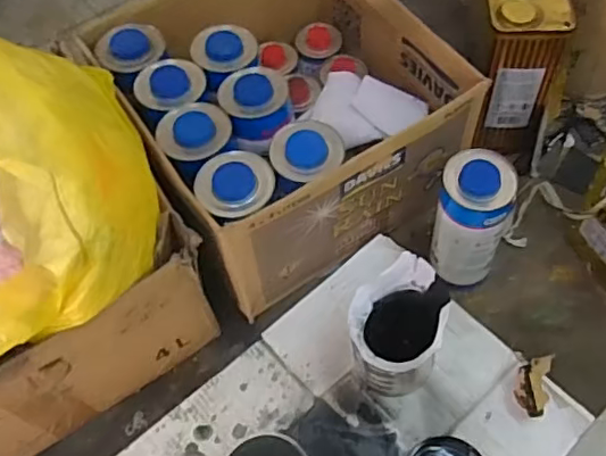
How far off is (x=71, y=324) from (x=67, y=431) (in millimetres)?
230

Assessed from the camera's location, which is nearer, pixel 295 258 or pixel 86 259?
pixel 86 259

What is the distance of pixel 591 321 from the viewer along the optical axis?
79.4cm

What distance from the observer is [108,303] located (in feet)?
1.980

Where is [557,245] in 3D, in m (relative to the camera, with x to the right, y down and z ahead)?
(0.350, 0.024, 0.847)

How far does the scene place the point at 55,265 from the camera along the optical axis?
21.00 inches

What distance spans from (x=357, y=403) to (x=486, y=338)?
0.174 m

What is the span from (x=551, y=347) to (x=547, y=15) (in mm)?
417

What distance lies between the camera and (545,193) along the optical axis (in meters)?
0.875

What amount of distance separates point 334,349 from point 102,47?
1.543 feet

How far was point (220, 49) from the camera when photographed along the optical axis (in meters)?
0.802

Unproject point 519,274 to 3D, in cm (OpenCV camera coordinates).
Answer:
(28.3, 6.1, 81.3)

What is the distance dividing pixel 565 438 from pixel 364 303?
277 mm

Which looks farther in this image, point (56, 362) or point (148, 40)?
point (148, 40)

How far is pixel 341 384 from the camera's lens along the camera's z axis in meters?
0.772

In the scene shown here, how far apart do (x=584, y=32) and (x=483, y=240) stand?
1.184ft

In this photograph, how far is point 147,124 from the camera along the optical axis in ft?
2.427

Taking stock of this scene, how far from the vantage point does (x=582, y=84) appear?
94.1cm

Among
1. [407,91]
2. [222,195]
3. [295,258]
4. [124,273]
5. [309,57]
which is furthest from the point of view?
[309,57]

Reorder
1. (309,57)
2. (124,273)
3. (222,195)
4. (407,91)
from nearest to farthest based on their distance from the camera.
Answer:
(124,273)
(222,195)
(407,91)
(309,57)

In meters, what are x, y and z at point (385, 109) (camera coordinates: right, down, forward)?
(0.111, -0.158, 0.841)

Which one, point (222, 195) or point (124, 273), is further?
point (222, 195)

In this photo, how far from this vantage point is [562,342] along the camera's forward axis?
31.08 inches
